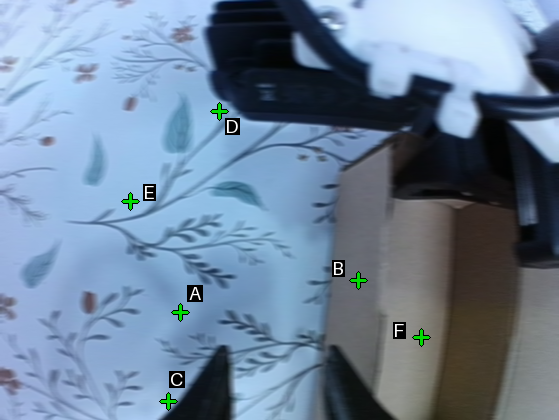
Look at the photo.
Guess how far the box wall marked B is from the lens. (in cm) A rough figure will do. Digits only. 12
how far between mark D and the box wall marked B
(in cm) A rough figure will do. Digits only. 10
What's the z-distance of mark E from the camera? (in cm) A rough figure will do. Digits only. 13
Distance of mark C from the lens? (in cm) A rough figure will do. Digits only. 12
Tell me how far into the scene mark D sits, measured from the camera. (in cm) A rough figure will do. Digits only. 14
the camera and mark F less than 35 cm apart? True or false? true
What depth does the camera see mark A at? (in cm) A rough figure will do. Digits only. 13
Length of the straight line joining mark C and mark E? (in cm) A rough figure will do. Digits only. 10
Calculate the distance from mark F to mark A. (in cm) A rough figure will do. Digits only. 13
